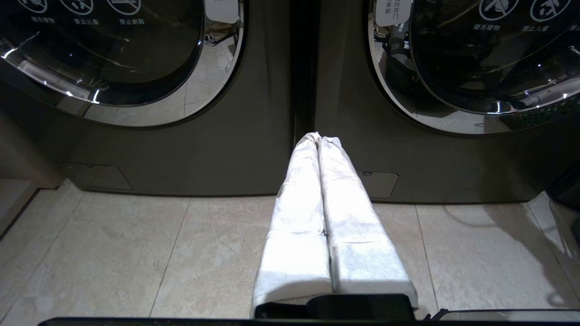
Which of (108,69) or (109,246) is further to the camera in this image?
(109,246)

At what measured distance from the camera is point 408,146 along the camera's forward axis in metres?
0.685

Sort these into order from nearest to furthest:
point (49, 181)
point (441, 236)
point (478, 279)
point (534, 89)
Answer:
point (534, 89)
point (478, 279)
point (441, 236)
point (49, 181)

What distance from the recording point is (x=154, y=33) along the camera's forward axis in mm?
520

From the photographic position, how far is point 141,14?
1.619ft

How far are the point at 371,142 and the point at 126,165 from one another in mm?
649

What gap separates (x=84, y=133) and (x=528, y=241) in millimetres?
1191

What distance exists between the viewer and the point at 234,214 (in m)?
0.886

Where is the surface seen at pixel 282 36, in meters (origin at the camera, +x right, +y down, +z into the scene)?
(-0.009, -0.231, 0.529)

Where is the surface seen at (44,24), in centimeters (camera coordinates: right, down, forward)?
(-42.6, -24.8, 51.6)

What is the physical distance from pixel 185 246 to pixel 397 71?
696 millimetres

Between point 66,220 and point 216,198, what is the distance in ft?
1.520

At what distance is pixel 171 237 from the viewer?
2.775 ft

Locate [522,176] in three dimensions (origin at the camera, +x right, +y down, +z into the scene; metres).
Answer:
(0.610, 0.029, 0.753)

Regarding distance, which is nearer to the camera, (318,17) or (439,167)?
(318,17)

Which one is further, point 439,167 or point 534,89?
point 439,167

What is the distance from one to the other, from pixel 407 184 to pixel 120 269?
2.667 ft

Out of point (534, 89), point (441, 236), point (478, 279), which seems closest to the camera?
point (534, 89)

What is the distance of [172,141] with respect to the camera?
723 mm

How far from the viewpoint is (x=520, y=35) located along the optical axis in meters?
0.480

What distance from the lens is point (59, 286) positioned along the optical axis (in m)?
0.776

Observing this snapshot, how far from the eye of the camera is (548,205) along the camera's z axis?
858 mm

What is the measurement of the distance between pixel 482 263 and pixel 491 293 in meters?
0.075
